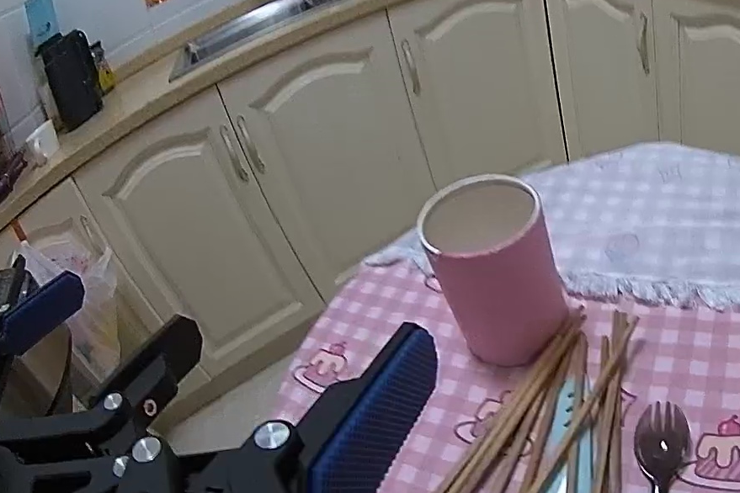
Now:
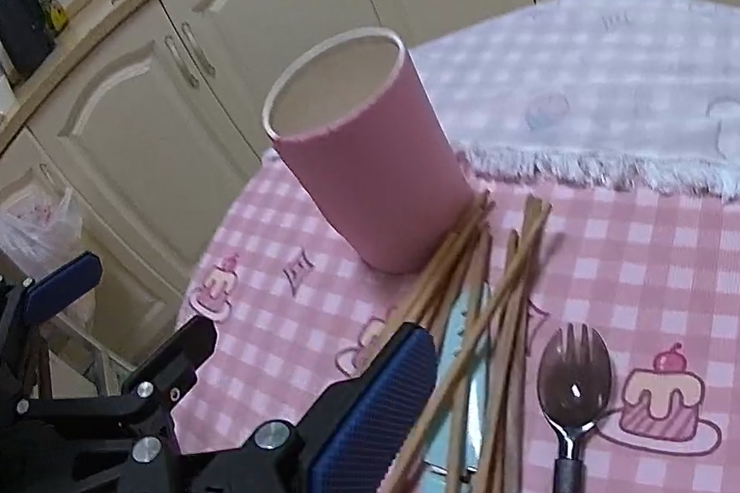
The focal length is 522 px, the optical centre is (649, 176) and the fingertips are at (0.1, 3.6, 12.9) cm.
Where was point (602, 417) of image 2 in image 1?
[682, 467]
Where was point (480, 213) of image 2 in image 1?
[577, 322]
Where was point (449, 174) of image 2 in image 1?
[556, 293]
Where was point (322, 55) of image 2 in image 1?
[458, 190]
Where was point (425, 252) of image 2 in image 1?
[535, 351]
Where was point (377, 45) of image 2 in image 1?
[510, 190]
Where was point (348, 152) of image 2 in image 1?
[487, 270]
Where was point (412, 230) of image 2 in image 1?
[528, 334]
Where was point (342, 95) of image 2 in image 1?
[490, 226]
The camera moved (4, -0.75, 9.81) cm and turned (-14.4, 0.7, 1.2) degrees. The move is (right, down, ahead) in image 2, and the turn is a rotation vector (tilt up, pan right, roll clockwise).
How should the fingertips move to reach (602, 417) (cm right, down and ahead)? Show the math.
Match in image 1: (682, 467)
Lens distortion: too large to triangulate
Depth ≈ 21.4 cm
Right of the camera ≈ -2.1 cm
Down from the camera ≈ 10.7 cm
Offset = (right, down, depth) − fingertips = (-2.1, 10.7, 21.4) − (0.1, 3.6, 12.9) = (-2.2, 7.1, 8.5) cm
Between the fingers? no
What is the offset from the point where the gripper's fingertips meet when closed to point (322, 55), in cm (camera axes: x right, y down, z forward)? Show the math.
Match in image 1: (458, 190)
Lens distortion: too large to triangulate
Depth ≈ 23.1 cm
Right of the camera ≈ -17.3 cm
Down from the camera ≈ -6.4 cm
Offset = (right, down, depth) − fingertips = (-17.3, -6.4, 23.1) − (0.1, 3.6, 12.9) = (-17.4, -10.0, 10.2) cm
Between the fingers? no
